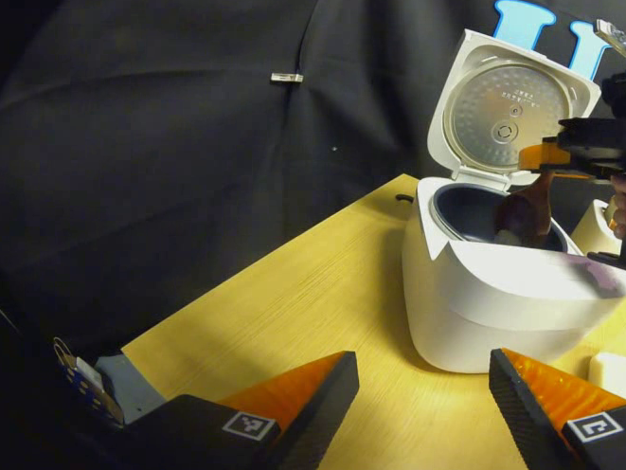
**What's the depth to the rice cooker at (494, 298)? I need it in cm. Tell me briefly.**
Roughly 19.8 cm.

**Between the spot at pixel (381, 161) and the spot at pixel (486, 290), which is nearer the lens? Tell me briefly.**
the spot at pixel (486, 290)

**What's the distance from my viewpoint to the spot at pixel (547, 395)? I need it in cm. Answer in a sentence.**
I'd say 7.6 cm.

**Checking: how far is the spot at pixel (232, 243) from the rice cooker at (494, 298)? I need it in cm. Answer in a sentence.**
My estimate is 85.3 cm.

